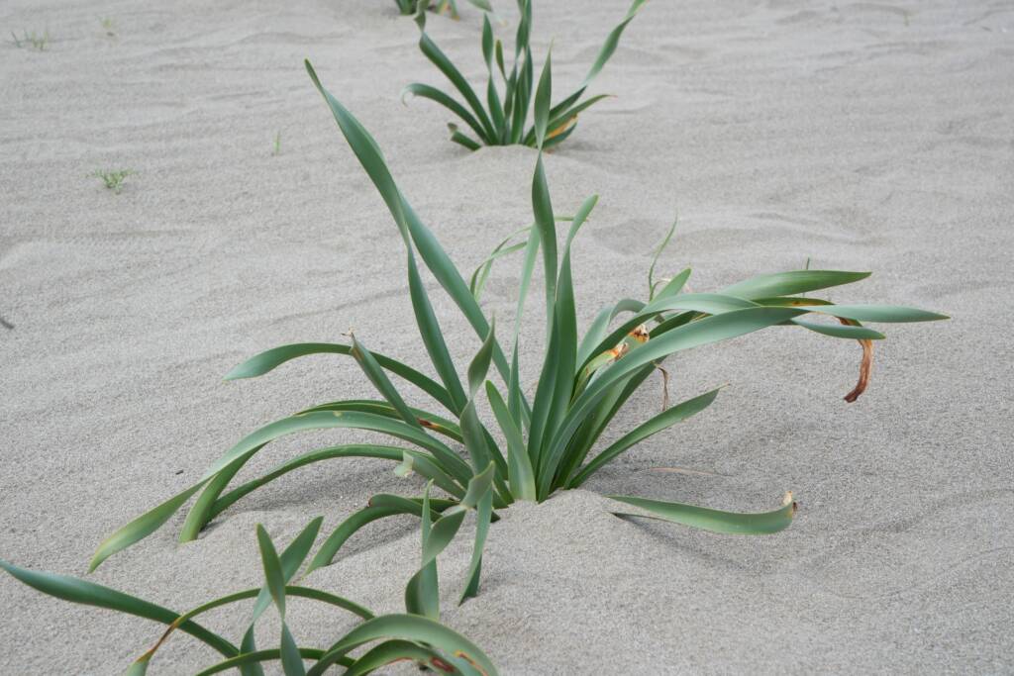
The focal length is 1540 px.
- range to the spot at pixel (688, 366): 4.8 ft
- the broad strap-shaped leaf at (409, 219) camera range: 3.7 ft
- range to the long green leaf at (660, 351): 3.6 ft
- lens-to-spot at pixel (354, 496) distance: 4.1 ft
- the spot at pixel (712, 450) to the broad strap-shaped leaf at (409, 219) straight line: 1.2 ft
